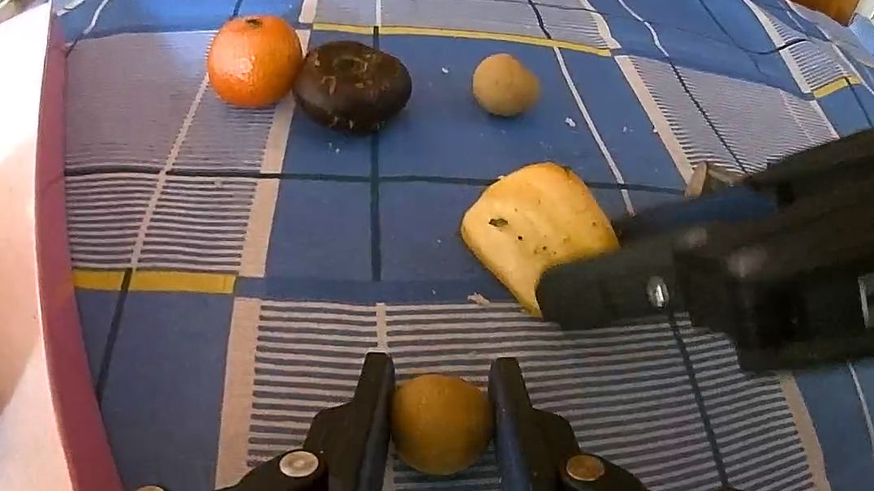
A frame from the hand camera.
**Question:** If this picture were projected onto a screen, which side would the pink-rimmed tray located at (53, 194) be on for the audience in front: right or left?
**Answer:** Left

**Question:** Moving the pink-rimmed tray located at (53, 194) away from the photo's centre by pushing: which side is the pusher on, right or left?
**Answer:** Right

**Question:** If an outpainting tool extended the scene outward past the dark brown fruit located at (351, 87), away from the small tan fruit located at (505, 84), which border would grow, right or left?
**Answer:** Left

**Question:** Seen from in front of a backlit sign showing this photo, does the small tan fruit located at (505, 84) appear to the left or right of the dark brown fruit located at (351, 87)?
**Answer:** Right

